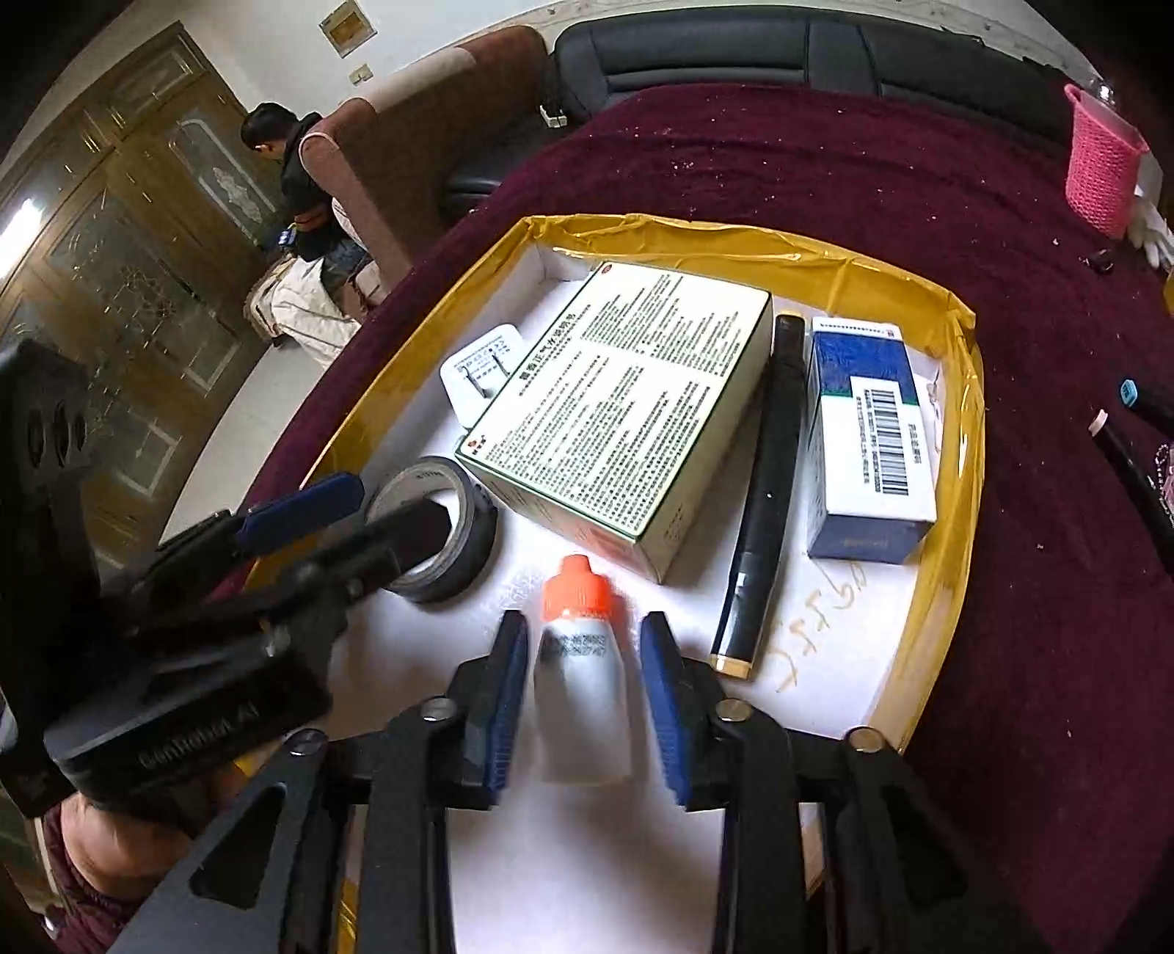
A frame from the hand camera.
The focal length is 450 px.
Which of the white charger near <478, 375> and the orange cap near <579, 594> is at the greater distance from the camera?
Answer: white charger
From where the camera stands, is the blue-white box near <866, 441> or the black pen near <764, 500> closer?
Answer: blue-white box
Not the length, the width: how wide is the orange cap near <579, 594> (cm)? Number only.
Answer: 2.0
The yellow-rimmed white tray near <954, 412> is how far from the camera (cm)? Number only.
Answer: 10.0
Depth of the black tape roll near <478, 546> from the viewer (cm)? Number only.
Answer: 16.5
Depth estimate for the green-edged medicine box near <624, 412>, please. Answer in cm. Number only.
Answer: 12.9
